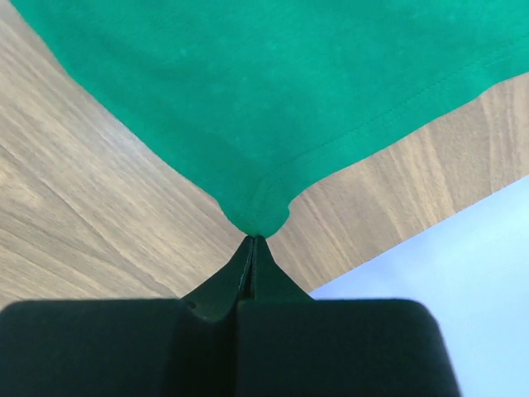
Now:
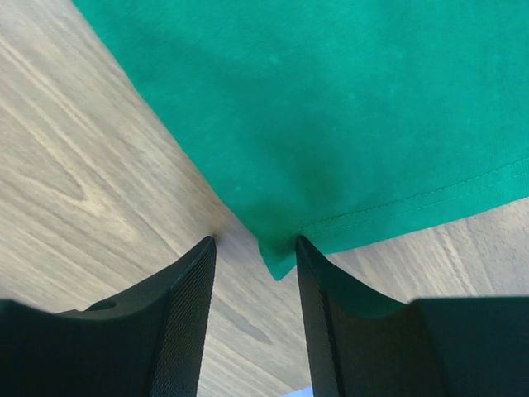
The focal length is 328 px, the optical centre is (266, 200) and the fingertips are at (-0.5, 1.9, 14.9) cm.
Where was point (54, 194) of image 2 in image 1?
out of view
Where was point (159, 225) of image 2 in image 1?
[62, 190]
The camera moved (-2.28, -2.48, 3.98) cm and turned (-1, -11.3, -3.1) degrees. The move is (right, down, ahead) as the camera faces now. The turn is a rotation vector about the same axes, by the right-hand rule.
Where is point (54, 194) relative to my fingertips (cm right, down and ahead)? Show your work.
Match in image 1: out of view, so can't triangulate
Depth by eye ≈ 14.1 cm
Right of the camera = (x − centre x) × depth ÷ focal length = (54 − 266) × 14.1 ÷ 328 = -9.1 cm
Down from the camera = (y − centre y) × depth ÷ focal length = (194 − 200) × 14.1 ÷ 328 = -0.3 cm
Offset = (right, down, depth) − fingertips = (-9.1, -0.3, 14.1) − (-0.5, 1.9, 14.9) = (-8.6, -2.2, -0.8) cm
Would the fingertips close on that exact spot? no
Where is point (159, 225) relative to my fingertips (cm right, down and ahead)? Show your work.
Match in image 1: (62, 190)
Lens distortion: small
Corrected for the turn = (62, 190) rotated by (1, 11.3, 3.1) degrees = (144, 177)
Shift in y = 177 − 225 = -48 px
Pixels from centre = 177 − 200 = -23 px
Depth = (focal length × move down − pixels from centre × move ahead) ÷ shift = (328 × (-2.48) − (-23) × 3.98) ÷ (-48) = (-813.44 − (-91.54)) ÷ (-48) = -721.9 ÷ (-48) = 15.0 cm
Right of the camera = (x − centre x) × depth ÷ focal length = (159 − 266) × 15.0 ÷ 328 = -4.9 cm
Down from the camera = (y − centre y) × depth ÷ focal length = (225 − 200) × 15.0 ÷ 328 = 1.1 cm
Offset = (right, down, depth) − fingertips = (-4.9, 1.1, 15.0) − (-0.5, 1.9, 14.9) = (-4.4, -0.8, 0.1) cm
Would the fingertips close on that exact spot? maybe
